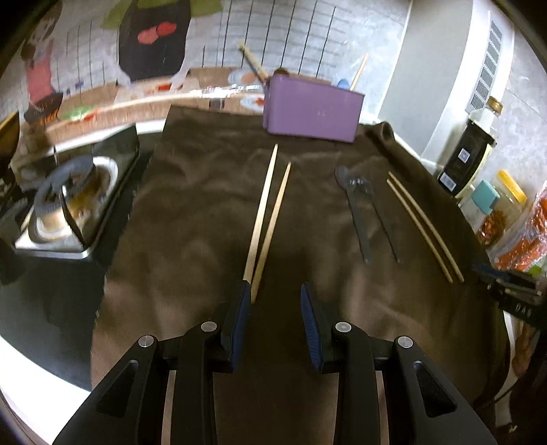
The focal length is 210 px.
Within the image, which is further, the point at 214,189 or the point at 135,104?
the point at 135,104

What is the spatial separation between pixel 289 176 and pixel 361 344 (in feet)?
0.789

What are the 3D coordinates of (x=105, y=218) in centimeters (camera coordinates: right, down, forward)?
(-19.2, -1.4, 18.3)

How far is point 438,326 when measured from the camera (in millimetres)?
160

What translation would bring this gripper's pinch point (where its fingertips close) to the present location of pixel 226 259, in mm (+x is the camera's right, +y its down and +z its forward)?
(-42, -10, 52)

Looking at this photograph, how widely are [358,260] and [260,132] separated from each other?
27.4 cm

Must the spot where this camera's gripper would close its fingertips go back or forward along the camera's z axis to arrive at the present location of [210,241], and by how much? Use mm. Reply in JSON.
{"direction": "forward", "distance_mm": 61}

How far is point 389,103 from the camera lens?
0.390 m

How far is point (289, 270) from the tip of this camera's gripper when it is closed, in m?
0.056

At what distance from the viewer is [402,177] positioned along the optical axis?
33.8cm

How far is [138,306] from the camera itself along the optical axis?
0.435ft

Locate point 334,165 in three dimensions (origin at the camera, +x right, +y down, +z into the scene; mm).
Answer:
(95, -104, 314)

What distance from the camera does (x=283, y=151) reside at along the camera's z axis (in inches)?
12.26

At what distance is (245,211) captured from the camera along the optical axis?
0.733ft

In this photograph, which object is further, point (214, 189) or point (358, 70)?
point (358, 70)

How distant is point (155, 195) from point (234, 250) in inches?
4.49

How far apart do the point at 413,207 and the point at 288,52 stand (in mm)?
384

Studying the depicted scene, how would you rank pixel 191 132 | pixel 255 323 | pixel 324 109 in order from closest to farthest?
pixel 255 323 < pixel 191 132 < pixel 324 109

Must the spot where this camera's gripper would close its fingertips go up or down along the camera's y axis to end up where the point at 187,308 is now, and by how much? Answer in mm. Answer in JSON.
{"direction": "down", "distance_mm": 25}

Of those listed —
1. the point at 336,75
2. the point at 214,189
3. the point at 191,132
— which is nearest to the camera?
the point at 214,189

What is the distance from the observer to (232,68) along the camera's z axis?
330mm

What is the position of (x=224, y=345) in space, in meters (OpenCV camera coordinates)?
(-0.018, 0.041, 0.066)

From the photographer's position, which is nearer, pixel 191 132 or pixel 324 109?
pixel 191 132

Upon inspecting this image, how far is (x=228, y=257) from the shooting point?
0.603 feet

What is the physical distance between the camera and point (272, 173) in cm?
27.2

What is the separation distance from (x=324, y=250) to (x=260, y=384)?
0.449 feet

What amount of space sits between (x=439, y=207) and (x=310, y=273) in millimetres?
272
